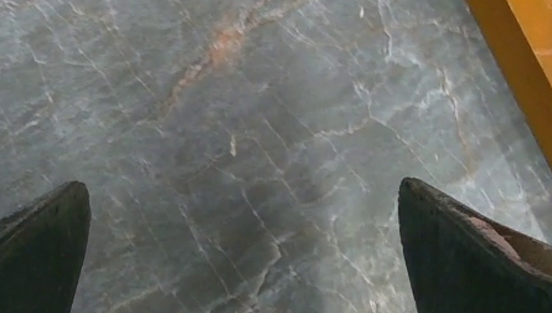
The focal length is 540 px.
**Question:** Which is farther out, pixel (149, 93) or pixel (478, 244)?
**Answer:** pixel (149, 93)

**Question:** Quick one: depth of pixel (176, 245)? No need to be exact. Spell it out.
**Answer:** one hundred seventy-seven millimetres

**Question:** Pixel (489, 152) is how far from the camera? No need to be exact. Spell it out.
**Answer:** two hundred three millimetres

